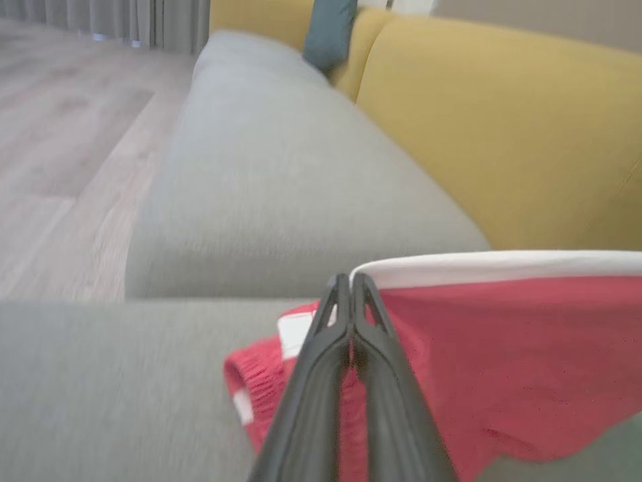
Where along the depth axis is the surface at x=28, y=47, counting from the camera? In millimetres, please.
2098
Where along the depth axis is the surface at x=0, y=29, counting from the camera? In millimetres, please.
2336
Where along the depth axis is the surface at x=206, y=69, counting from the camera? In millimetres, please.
1139
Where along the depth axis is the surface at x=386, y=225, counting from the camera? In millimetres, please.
482
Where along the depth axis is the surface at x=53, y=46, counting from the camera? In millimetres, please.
2244
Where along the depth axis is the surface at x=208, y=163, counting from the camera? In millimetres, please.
505
